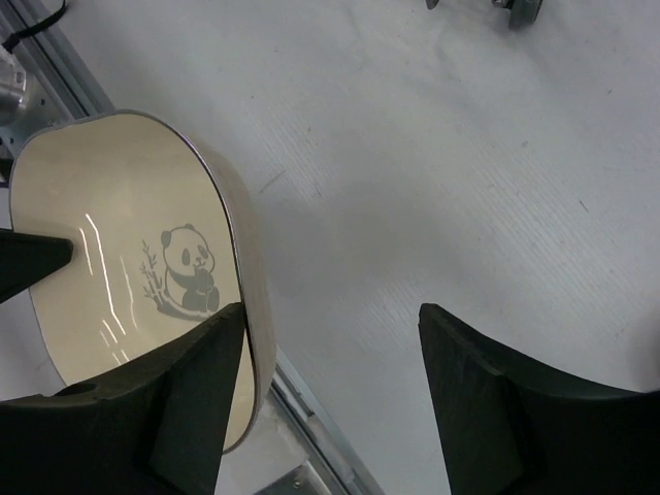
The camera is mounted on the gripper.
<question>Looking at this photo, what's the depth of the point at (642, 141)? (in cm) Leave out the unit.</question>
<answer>28.2</answer>
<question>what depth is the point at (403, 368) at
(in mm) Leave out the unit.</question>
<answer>344</answer>
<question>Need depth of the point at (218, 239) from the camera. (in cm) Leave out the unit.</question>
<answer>18.9</answer>
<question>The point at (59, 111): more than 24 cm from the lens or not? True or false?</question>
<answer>true</answer>
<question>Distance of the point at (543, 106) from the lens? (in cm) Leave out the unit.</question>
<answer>29.7</answer>
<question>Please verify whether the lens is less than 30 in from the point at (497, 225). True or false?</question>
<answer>true</answer>
